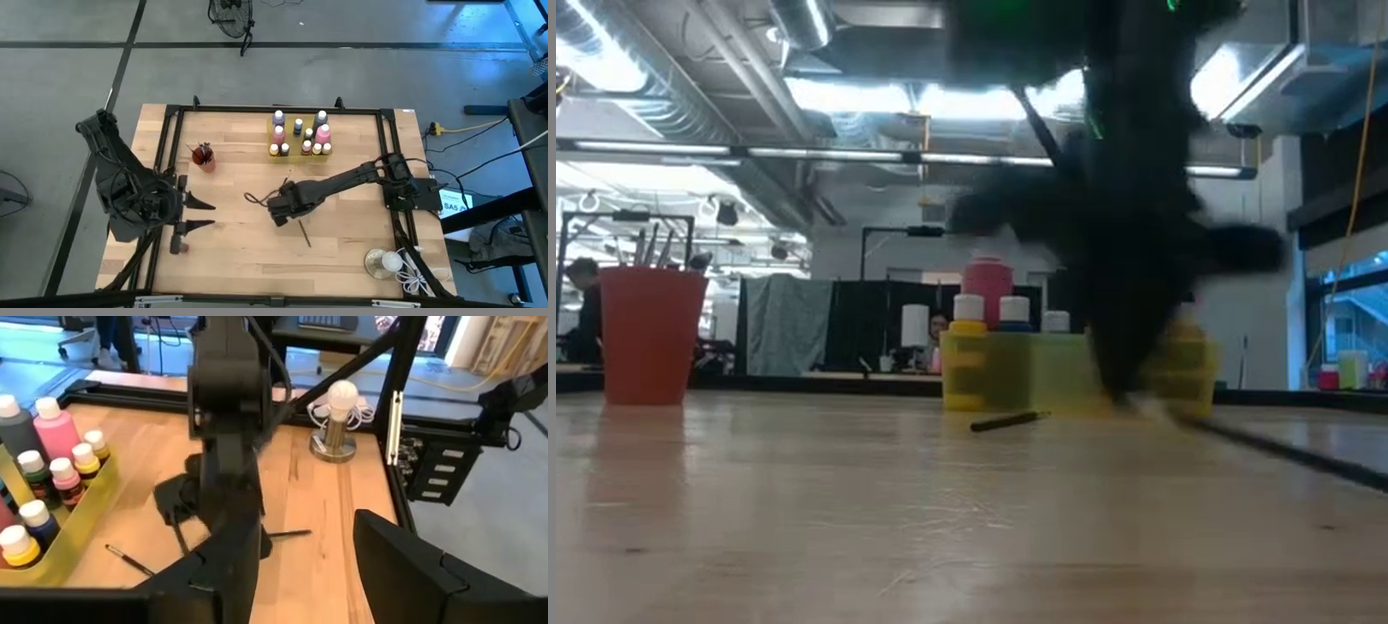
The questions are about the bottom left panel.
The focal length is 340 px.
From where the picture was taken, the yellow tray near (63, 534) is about 438 mm away.
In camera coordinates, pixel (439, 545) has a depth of 1636 mm.
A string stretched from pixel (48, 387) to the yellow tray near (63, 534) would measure 2615 mm.
